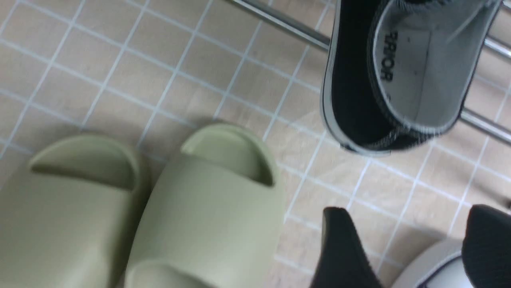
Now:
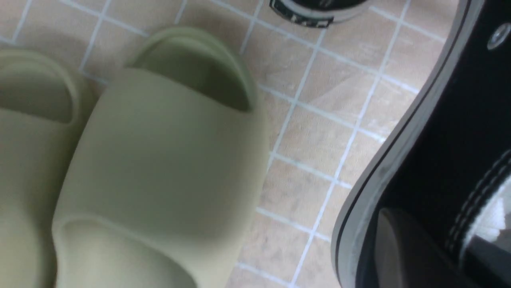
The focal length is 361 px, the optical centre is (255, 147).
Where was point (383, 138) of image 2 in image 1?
[373, 206]
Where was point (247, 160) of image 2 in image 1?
[272, 227]
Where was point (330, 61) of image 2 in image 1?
[332, 146]
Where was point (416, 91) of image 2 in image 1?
[398, 171]
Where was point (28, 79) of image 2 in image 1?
[99, 158]
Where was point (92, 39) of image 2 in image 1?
[147, 126]
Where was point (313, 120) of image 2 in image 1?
[319, 192]
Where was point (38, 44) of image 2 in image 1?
[104, 128]
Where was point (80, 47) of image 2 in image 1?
[137, 131]
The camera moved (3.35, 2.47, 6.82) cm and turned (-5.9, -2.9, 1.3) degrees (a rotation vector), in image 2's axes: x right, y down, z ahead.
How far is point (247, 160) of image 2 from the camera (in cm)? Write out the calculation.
Match in image 1: (272, 227)
Lens distortion: small
With the camera's turn undone = (272, 227) rotated by (5.9, 2.9, -1.3) degrees = (291, 188)
Parallax in x = 291 - 247 = 44 px
Pixels from centre = 291 - 255 = 36 px
Depth = (focal length × move right - pixels from centre × move ahead) / parallax = (361 × 3.35 - 36 × 6.82) / 44 = (1209.35 - 245.52) / 44 = 963.83 / 44 = 21.9 cm
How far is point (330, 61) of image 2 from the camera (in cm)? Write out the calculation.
Match in image 1: (332, 146)
Lens distortion: small
With the camera's turn undone = (332, 146) rotated by (5.9, 2.9, -1.3) degrees = (351, 106)
Parallax in y = 106 - 61 = 45 px
Pixels from centre = 106 - 147 = -41 px
Depth = (focal length × move down - pixels from centre × move ahead) / parallax = (361 × 2.47 - (-41) × 6.82) / 45 = (891.67 - (-279.62)) / 45 = 1171.29 / 45 = 26.0 cm
